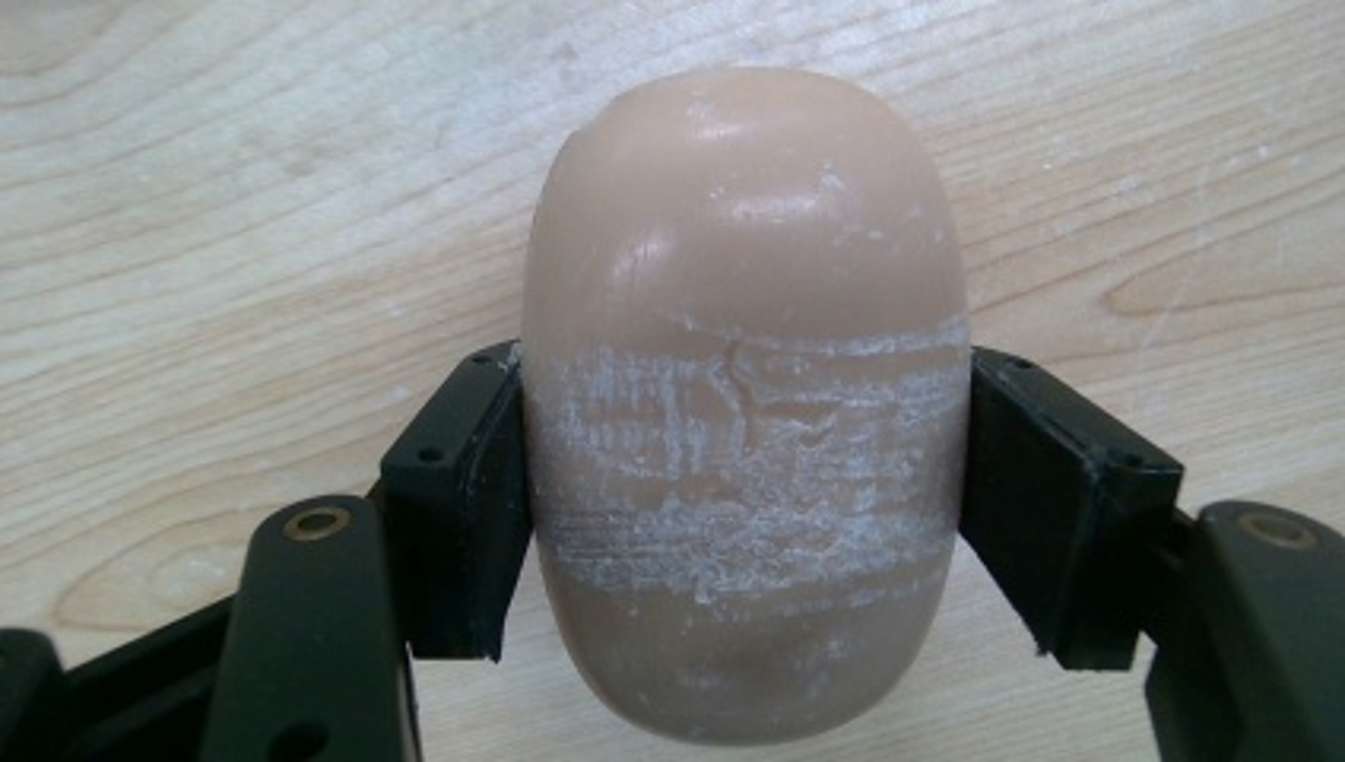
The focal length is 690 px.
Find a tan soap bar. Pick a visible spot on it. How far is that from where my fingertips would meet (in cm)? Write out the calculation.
Where the fingertips would meet: at (734, 393), depth ≈ 11.2 cm
Tan soap bar: at (743, 296), depth ≈ 6.8 cm
Forward = object depth - fingertip depth = 6.8 - 11.2 = -4.4 cm
Right of the fingertips ≈ -0.3 cm
Down from the fingertips ≈ -1.0 cm
Straight-line distance = √(forward² + right² + down²) = √((-4.4)² + (-0.3)² + (-1.0)²) = 4.5 cm
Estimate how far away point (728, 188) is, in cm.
6.7
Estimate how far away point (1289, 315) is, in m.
0.133
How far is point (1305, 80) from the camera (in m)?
0.125
